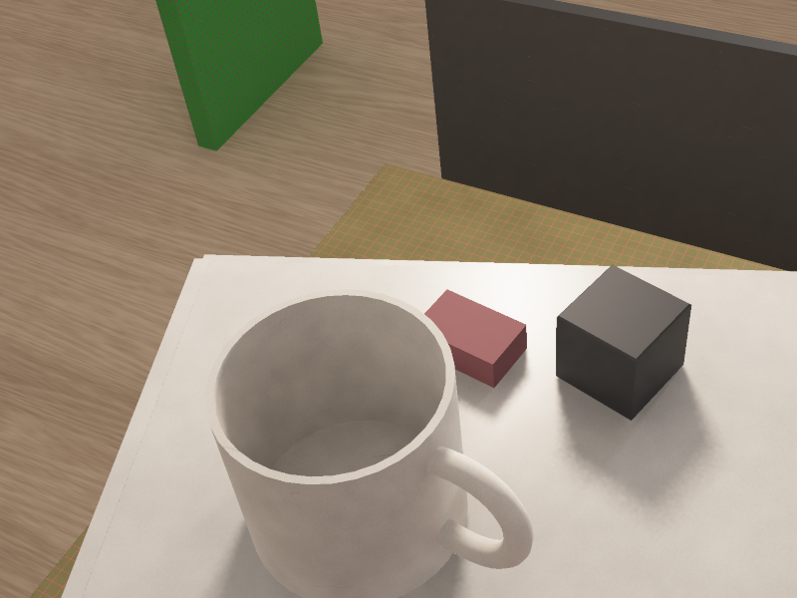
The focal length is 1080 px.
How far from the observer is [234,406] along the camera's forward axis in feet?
1.300

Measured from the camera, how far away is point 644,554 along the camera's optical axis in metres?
0.400

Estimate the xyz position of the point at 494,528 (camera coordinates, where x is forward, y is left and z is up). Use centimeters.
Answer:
(41.4, -3.7, -8.8)

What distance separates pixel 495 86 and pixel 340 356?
1021 mm

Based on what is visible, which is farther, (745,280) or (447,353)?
(745,280)

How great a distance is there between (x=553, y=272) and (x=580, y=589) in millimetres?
164

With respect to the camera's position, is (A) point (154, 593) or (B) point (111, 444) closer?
(A) point (154, 593)

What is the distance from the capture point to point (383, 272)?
51.8 centimetres

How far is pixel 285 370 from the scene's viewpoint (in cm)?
41.7

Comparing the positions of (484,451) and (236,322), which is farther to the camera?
(236,322)

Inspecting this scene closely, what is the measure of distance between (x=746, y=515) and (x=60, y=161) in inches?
105.34

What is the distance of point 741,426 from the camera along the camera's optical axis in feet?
1.429

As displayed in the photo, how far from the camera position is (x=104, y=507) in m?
0.439

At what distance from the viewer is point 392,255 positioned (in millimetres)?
1237

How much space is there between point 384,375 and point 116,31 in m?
3.088

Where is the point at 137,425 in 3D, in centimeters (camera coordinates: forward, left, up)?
(46.7, 11.3, -5.5)

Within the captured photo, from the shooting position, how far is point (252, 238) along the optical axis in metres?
2.550
